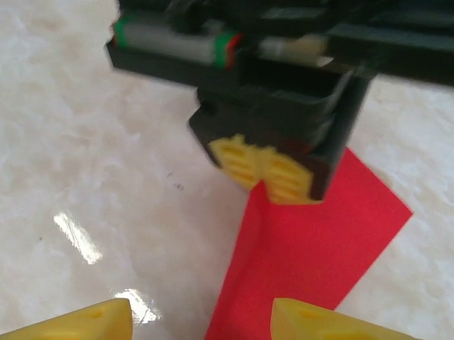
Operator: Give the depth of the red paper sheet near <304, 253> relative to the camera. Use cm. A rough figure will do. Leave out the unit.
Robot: 18
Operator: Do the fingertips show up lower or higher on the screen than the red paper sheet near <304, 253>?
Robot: lower
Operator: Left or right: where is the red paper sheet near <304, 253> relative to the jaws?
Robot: right
